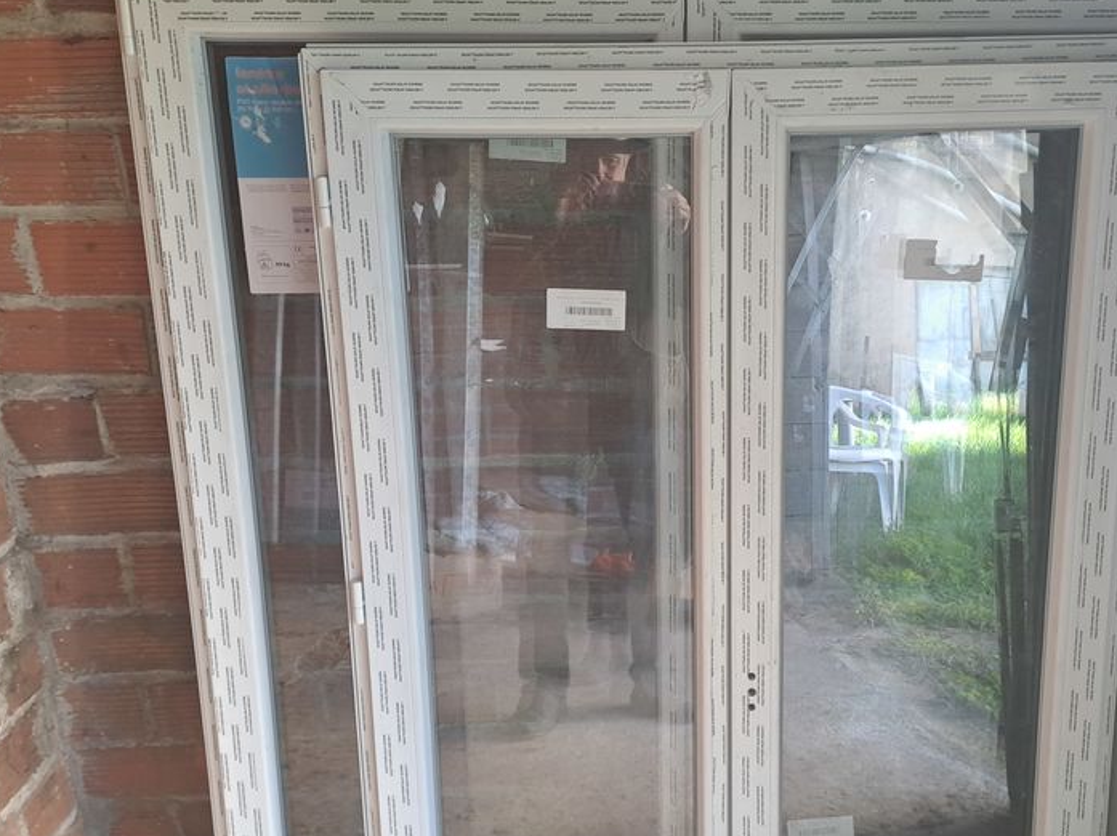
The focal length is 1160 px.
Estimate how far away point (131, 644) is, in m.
1.81
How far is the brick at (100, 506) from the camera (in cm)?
176.2
